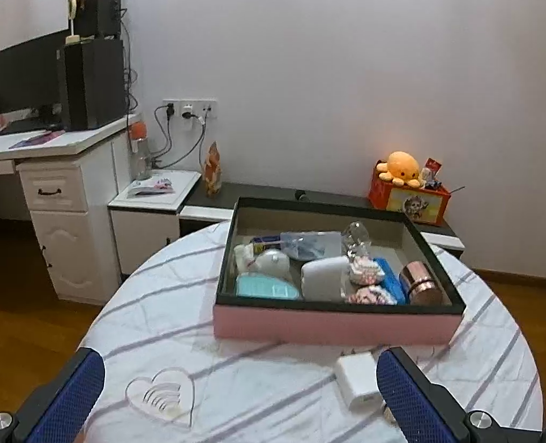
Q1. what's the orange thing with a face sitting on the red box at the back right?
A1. It looks like an orange plush toy.

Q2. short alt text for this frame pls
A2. Open box of assorted items on a marble-patterned table

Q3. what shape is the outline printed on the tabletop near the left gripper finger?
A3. It's a heart.

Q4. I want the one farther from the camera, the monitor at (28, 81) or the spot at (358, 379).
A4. the monitor

